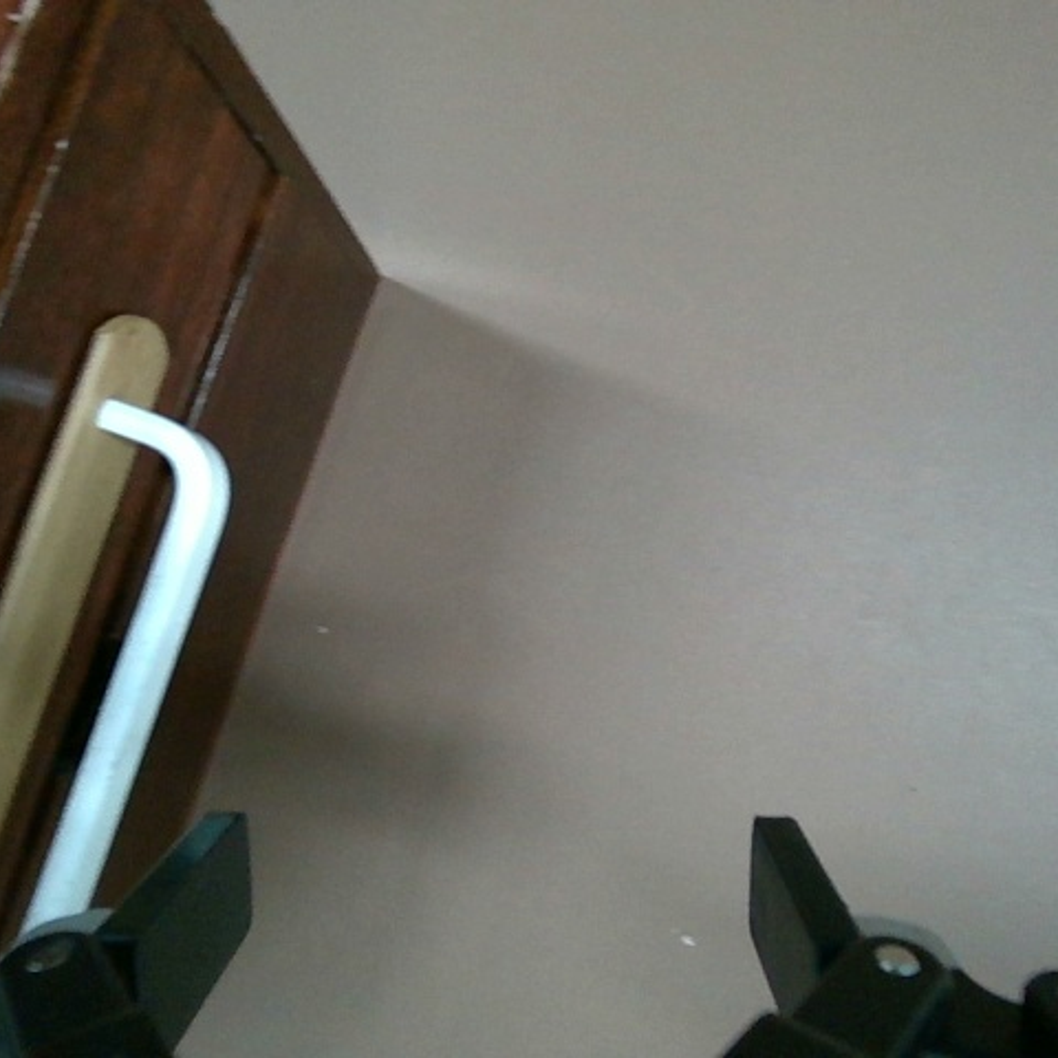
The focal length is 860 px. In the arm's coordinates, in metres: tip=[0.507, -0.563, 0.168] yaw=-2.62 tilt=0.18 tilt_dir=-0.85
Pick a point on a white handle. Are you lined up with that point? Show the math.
White handle: at (190, 534)
Where the gripper would land: (546, 733)
Error right in the picture ≈ -0.068 m
Error up in the picture ≈ 0.066 m
Picture right, in the arm's axes = (cos(yaw), sin(yaw)) = (cos(-2.62), sin(-2.62)) = (-0.867, -0.498)
Picture up, in the arm's axes = (-sin(yaw), cos(yaw)) = (0.498, -0.867)
Move = error right × picture right + error up × picture up = -0.068 × (-0.867, -0.498) + 0.066 × (0.498, -0.867) = (0.092, -0.023) m
Target = tip + move = (0.507, -0.563) + (0.092, -0.023) = (0.599, -0.586) m
Length of the move = √(0.092² + (-0.023)²) = 0.095 m
Lined up (within 0.02 m)? 0.095 ≥ 0.02, so no
